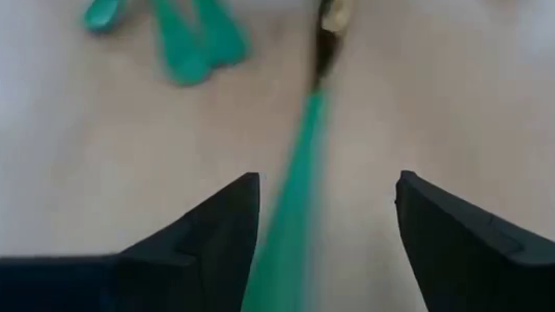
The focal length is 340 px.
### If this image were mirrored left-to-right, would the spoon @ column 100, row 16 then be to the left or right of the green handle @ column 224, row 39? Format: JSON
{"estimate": "right"}

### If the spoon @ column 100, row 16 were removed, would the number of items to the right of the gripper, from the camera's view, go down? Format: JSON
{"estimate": "no"}

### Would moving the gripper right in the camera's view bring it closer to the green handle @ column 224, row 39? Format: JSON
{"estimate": "no"}

